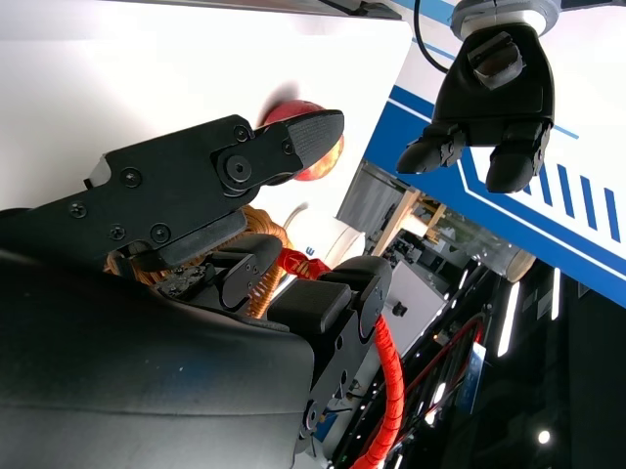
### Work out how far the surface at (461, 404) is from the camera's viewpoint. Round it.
396 cm.

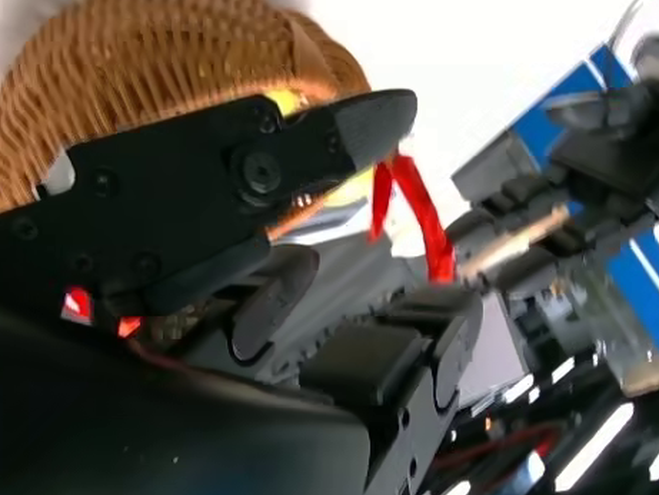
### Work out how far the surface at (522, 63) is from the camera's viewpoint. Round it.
57 cm.

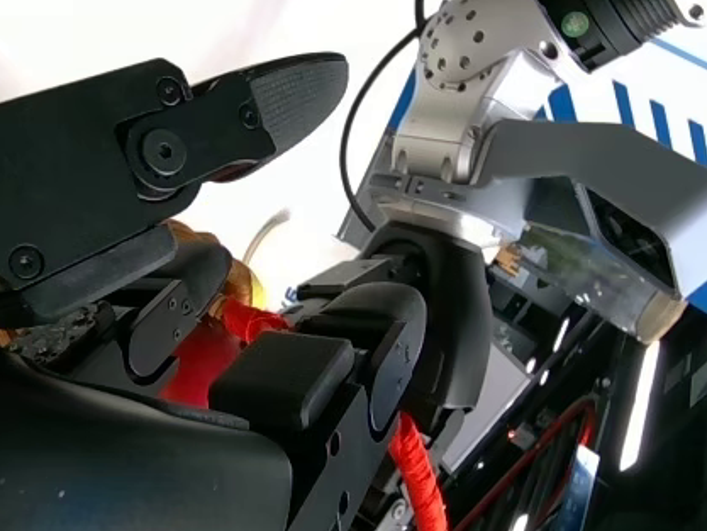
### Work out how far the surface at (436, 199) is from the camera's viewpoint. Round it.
32 cm.

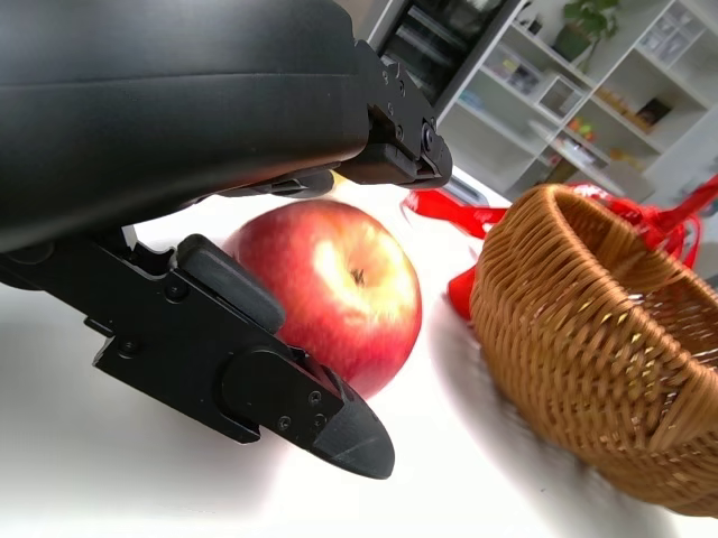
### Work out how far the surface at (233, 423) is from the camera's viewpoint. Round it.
9 cm.

